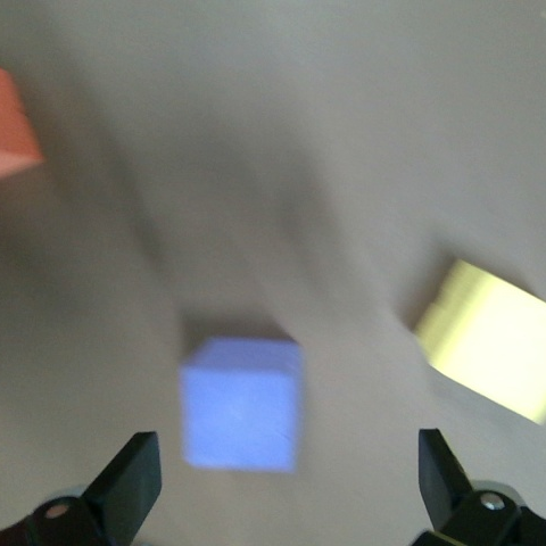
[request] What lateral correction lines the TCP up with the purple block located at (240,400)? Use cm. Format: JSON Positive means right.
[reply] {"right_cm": -3.1}
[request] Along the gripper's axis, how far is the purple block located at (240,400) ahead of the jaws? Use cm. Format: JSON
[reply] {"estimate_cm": 7.5}
